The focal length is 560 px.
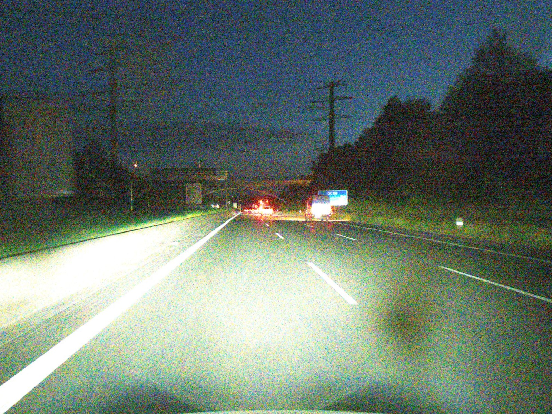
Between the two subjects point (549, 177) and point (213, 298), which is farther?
point (549, 177)

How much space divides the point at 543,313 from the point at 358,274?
4932mm

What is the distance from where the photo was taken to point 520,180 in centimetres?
3600

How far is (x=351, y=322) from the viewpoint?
743 centimetres

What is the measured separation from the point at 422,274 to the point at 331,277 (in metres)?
2.33

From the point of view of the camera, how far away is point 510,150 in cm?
3968

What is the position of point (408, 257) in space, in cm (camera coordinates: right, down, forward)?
(407, 150, 1729)

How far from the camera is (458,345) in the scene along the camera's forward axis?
6398mm

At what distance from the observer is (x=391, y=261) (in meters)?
15.9

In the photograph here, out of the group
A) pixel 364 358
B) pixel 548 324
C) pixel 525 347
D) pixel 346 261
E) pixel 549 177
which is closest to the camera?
pixel 364 358

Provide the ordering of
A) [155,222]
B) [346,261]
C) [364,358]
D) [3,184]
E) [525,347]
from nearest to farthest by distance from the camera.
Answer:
[364,358] → [525,347] → [346,261] → [155,222] → [3,184]

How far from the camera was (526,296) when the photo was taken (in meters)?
9.95

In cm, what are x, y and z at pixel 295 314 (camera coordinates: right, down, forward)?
(28, 146, 797)

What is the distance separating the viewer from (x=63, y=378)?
4.90 meters

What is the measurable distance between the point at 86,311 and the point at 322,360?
4054 mm

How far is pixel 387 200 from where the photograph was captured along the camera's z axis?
69.3 m

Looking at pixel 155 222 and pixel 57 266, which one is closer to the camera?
pixel 57 266

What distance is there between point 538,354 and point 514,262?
11.1m

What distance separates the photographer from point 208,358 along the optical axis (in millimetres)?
5539

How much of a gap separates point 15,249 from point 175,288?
3.13 meters

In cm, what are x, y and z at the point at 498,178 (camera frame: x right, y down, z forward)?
(1474, -180, 3742)

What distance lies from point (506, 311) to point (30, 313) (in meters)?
6.90

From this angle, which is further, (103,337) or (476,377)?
(103,337)
